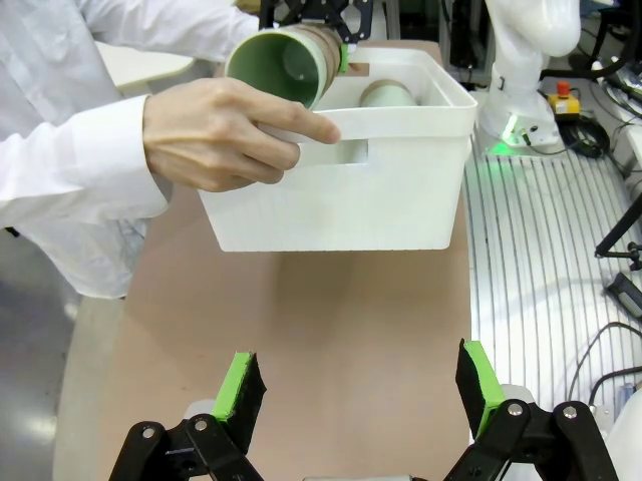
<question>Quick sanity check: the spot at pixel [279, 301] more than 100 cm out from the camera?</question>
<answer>no</answer>
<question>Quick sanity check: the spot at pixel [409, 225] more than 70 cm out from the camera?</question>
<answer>no</answer>
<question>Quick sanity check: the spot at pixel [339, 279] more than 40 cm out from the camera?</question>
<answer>yes</answer>
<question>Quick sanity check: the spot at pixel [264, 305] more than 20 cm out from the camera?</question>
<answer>yes</answer>
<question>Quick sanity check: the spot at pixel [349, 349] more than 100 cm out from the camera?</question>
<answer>no</answer>
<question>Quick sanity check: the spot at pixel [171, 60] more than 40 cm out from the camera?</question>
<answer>yes</answer>
